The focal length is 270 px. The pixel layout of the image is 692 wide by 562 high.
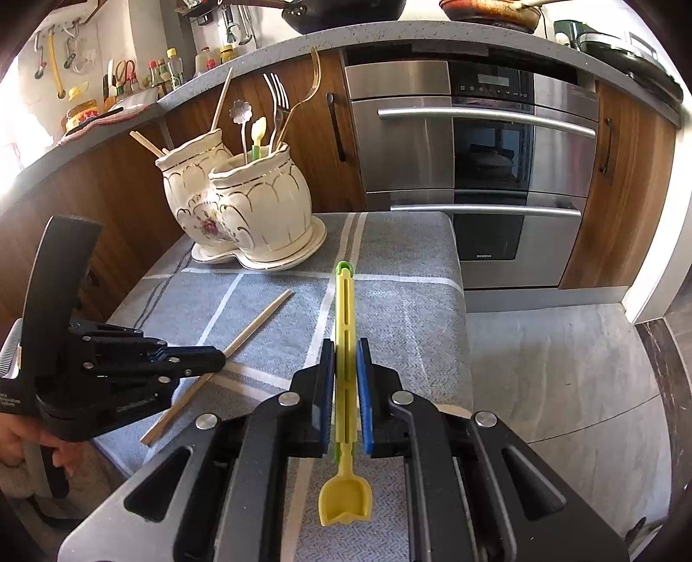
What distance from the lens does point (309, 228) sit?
26.5 cm

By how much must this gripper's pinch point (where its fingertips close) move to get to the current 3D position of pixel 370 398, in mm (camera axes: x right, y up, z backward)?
(8, -2, 46)

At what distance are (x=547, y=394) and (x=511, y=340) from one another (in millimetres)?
213

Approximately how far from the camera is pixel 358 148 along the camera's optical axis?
50.8cm

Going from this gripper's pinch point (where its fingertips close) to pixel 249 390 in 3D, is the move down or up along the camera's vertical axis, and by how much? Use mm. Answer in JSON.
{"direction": "down", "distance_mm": 42}

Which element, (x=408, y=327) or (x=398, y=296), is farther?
(x=398, y=296)

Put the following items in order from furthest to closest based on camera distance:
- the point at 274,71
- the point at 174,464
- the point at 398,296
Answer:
the point at 274,71, the point at 398,296, the point at 174,464

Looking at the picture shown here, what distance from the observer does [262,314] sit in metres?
0.228

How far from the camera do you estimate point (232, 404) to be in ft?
0.548

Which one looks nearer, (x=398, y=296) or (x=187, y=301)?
(x=398, y=296)

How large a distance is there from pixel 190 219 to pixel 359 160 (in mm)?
395

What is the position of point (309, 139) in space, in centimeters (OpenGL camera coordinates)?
(-7.2, 30.6, -50.8)

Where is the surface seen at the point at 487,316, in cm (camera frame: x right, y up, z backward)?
(47.4, -10.7, -77.7)

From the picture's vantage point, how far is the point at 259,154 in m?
0.239

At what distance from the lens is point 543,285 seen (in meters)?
0.660

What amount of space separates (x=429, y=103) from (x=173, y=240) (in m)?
0.676

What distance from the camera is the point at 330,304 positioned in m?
0.226

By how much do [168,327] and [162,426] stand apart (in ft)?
0.393

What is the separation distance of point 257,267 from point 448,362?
187mm

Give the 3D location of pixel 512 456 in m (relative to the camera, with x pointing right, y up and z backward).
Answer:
(0.047, -0.048, -0.050)

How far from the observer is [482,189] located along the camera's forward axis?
1.702 ft

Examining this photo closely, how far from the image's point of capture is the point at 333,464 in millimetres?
128

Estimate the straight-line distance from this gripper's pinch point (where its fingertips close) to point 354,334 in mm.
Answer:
12

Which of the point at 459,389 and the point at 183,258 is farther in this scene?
the point at 183,258

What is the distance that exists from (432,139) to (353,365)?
20.05 inches

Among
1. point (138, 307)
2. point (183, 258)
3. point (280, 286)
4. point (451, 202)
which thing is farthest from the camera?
point (451, 202)

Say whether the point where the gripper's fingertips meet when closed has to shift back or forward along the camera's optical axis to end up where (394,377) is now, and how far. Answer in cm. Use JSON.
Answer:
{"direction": "back", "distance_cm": 3.4}
